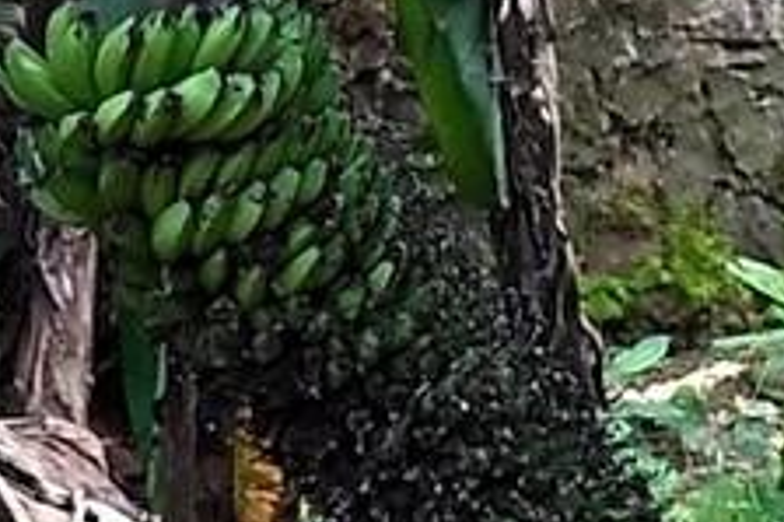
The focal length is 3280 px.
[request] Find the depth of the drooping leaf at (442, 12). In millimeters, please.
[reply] I'd say 3498 millimeters.
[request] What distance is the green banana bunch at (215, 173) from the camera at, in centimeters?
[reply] Close to 295.7 centimeters.
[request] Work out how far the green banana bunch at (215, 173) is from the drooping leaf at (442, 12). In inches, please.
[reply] It comes to 24.2 inches.
